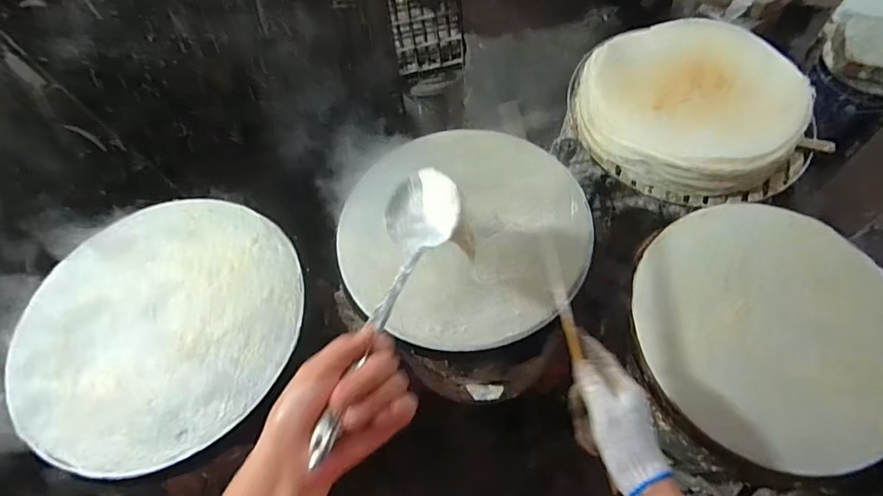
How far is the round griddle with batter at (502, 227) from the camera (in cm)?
69.0
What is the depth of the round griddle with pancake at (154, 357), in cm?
63.7
